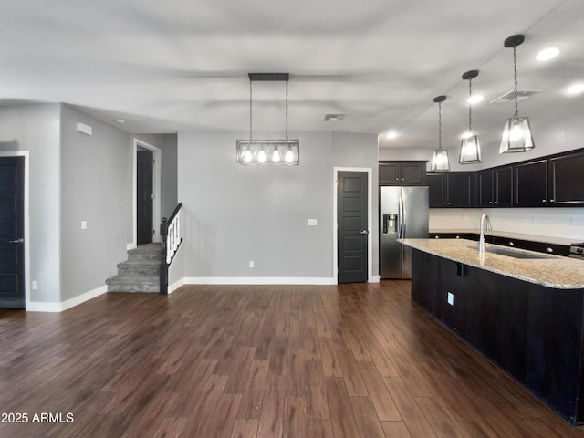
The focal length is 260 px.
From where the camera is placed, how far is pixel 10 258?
367cm

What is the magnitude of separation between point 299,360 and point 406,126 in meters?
4.20

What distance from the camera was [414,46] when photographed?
7.73ft

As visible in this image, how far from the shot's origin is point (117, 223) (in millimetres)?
4754

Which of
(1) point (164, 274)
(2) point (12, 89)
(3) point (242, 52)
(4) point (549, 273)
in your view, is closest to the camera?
(4) point (549, 273)

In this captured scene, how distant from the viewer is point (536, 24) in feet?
6.78

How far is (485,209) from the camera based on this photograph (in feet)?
19.7

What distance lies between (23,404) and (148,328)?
1.22 metres

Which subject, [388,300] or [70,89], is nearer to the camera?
[70,89]

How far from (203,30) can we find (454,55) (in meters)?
2.32

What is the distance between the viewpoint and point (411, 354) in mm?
2535

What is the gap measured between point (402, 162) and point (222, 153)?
366 centimetres

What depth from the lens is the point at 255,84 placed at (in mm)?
3045

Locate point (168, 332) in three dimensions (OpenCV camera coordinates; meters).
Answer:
(-1.43, 1.31, 2.98)

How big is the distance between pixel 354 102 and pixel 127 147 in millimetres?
4320

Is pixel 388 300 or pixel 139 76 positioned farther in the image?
pixel 388 300

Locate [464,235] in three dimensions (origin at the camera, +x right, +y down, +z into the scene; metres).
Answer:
(3.91, 0.38, 5.88)

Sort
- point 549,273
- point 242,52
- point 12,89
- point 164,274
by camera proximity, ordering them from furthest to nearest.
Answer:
point 164,274
point 12,89
point 242,52
point 549,273

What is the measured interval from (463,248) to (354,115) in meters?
2.43

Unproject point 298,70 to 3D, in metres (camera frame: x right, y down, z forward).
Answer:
(0.07, -1.58, 2.75)

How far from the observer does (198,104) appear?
362 centimetres

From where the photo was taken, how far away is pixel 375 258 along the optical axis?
5.09 m
